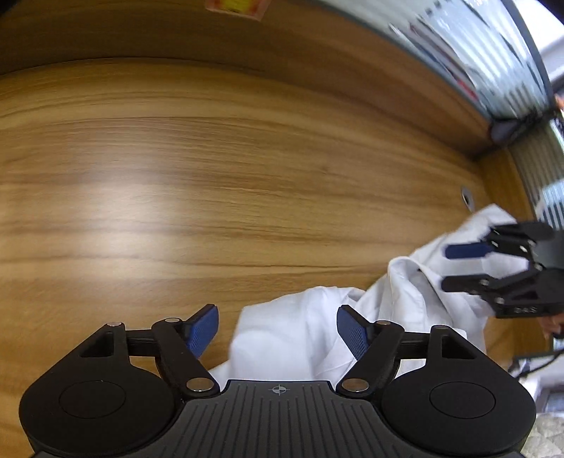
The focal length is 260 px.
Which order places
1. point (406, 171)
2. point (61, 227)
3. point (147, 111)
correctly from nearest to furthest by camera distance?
point (61, 227)
point (147, 111)
point (406, 171)

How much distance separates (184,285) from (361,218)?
7.85 inches

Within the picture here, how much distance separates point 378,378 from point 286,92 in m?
0.330

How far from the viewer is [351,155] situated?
31.2 cm

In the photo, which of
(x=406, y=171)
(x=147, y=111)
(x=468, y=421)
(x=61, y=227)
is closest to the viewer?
(x=468, y=421)

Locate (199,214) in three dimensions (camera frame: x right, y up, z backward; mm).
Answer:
(-67, 22, -209)

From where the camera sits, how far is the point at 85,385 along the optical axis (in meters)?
0.046

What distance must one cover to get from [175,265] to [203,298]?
0.033 metres

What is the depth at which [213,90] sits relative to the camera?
252mm

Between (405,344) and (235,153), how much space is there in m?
0.217

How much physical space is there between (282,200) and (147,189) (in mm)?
122

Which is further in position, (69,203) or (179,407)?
(69,203)

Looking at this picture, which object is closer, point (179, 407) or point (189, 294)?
point (179, 407)

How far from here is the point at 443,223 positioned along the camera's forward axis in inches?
14.67

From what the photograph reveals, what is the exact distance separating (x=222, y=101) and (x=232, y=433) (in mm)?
288

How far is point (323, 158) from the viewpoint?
287mm

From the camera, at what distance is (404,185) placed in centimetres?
34.6

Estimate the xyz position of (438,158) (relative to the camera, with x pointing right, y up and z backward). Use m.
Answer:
(0.313, 0.164, -0.438)

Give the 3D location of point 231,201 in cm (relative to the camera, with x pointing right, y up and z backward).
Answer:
(-4.3, 3.4, -22.3)

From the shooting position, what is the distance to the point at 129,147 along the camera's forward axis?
0.195 m

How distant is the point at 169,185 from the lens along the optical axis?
20.4 cm

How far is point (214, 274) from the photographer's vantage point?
7.93 inches

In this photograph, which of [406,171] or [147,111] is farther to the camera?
[406,171]
